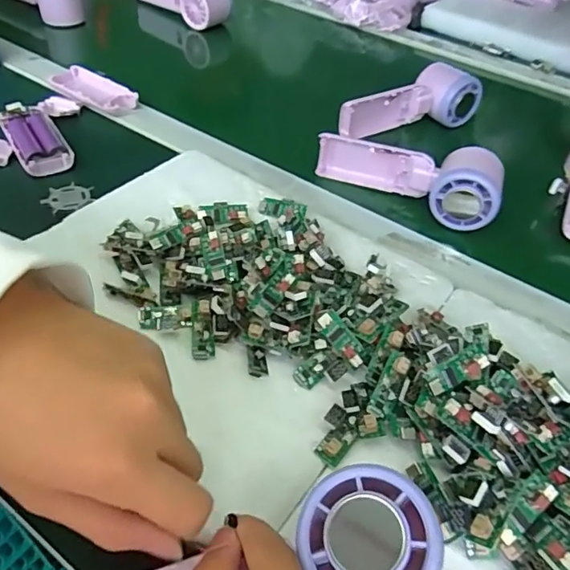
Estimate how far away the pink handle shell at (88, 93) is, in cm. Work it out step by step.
Opposite edges: (56, 74), (135, 108)
Physical span ≈ 9.3 cm
Span in the image = sqrt((135 - 56)^2 + (108 - 74)^2) = 86 px
Focal length ≈ 510 px
Depth = focal length * physical span / span in the image = 510 * 9.3 / 86 = 55.2 cm
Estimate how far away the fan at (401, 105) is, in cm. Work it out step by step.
Opposite edges: (340, 107), (482, 90)
Physical span ≈ 15.5 cm
Span in the image = sqrt((482 - 340)^2 + (107 - 90)^2) = 143 px
Depth = focal length * physical span / span in the image = 510 * 15.5 / 143 = 55.3 cm
